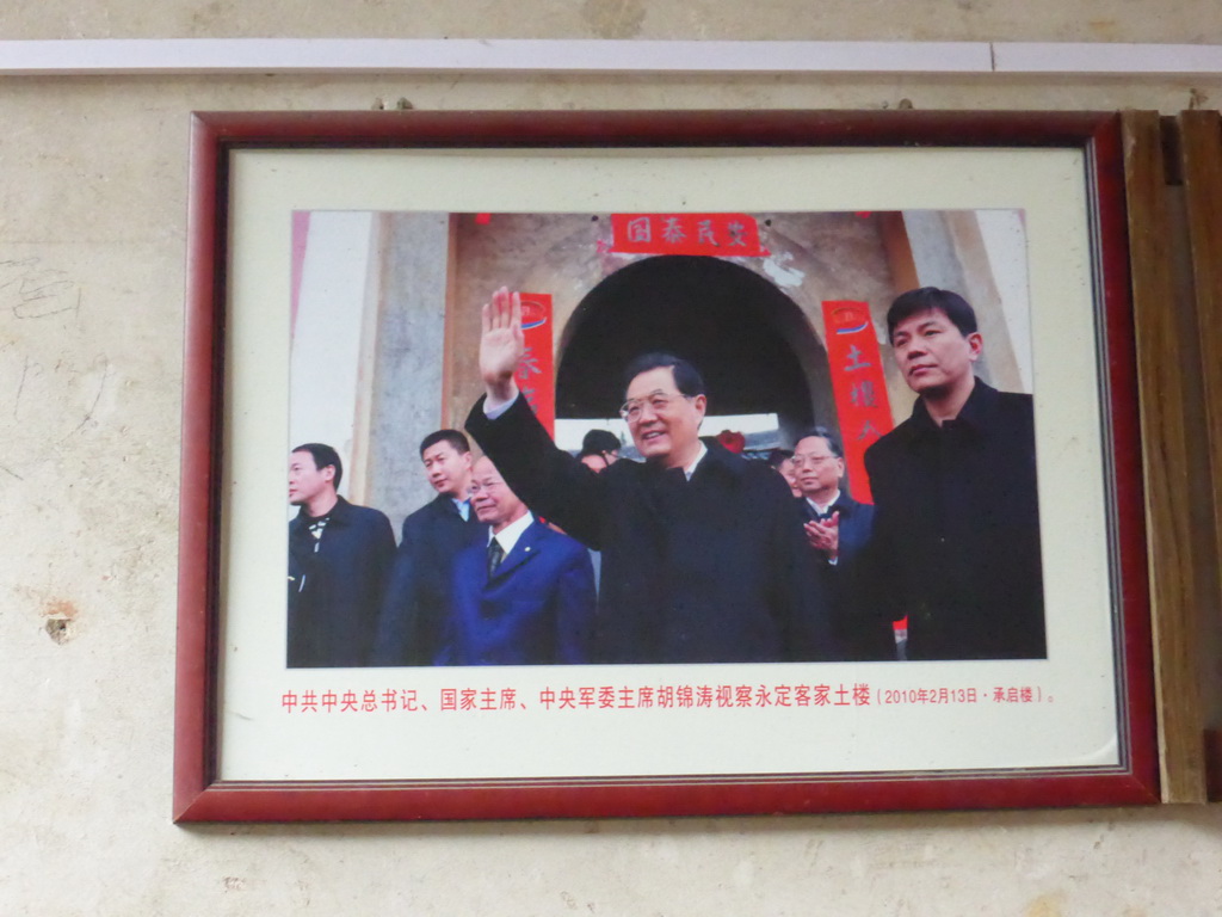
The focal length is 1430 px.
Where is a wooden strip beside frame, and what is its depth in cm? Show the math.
Location: (1164, 459)
Edges: (1143, 111), (1183, 801)
Apparent size = √((1183 − 1143)² + (801 − 111)²) = 691 px
Real size ≈ 49.9 cm
Distance = focal length × real size / apparent size = 1430 × 49.9 / 691 = 103.3 cm
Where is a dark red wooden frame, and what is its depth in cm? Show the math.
Location: (643, 794)
Edges: (189, 486), (1134, 478)
Apparent size = √((1134 − 189)² + (486 − 478)²) = 945 px
Real size ≈ 67.7 cm
Distance = focal length × real size / apparent size = 1430 × 67.7 / 945 = 102.4 cm
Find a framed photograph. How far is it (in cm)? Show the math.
Location: (665, 596)
Edges: (189, 471), (1134, 463)
Apparent size = √((1134 − 189)² + (471 − 463)²) = 945 px
Real size ≈ 68.4 cm
Distance = focal length × real size / apparent size = 1430 × 68.4 / 945 = 103.5 cm
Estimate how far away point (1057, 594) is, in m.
1.032
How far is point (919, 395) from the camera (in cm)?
104.5
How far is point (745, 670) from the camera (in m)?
1.016
